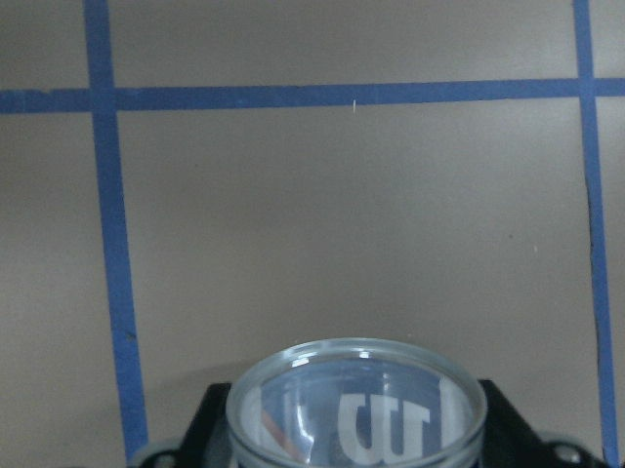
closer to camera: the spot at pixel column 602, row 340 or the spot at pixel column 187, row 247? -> The spot at pixel column 187, row 247
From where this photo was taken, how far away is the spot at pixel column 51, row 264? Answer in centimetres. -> 18.9 cm
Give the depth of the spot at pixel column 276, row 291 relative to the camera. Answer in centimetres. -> 20.8 cm
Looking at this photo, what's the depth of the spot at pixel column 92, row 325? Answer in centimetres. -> 19.2 cm
